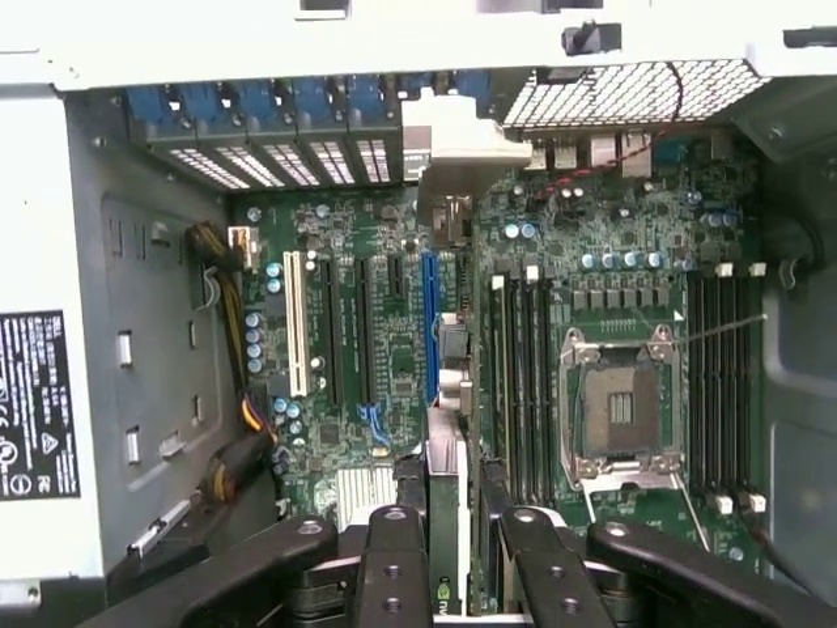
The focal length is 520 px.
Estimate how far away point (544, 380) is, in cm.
31.7
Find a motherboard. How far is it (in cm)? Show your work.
Location: (603, 291)
Edges: (247, 353), (759, 353)
Size in the image = 759 − 247 = 512 px
Physical size ≈ 31.6 cm
Distance from the camera = focal length × physical size ÷ size in the image = 520 × 31.6 ÷ 512 = 32.1 cm
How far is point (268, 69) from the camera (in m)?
0.162
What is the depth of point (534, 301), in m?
0.314
